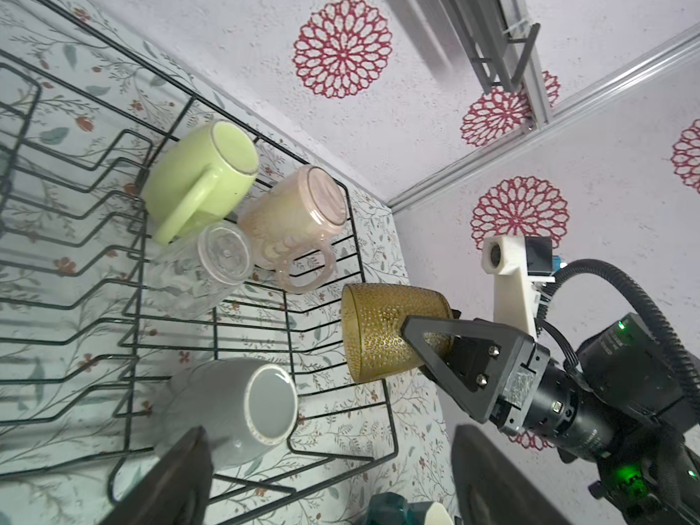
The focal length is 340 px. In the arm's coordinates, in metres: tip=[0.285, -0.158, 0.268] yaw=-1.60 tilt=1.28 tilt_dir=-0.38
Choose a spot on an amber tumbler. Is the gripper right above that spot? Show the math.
Amber tumbler: pixel (378, 339)
Spot straight below the gripper: (51, 490)
Gap right in the picture ≈ 0.108 m
Gap up in the picture ≈ 0.081 m
Picture right, in the arm's axes = (cos(yaw), sin(yaw)) = (cos(-1.60), sin(-1.60)) = (-0.029, -1.000)
Picture up, in the arm's axes = (-sin(yaw), cos(yaw)) = (1.000, -0.029)
Move = gap right × picture right + gap up × picture up = 0.108 × (-0.029, -1.000) + 0.081 × (1.000, -0.029) = (0.078, -0.110) m
New position = tip + move = (0.285, -0.158) + (0.078, -0.110) = (0.363, -0.268) m
Length of the move = √(0.078² + (-0.110)²) = 0.135 m
Lined up (within 0.02 m)? 0.135 ≥ 0.02, so no
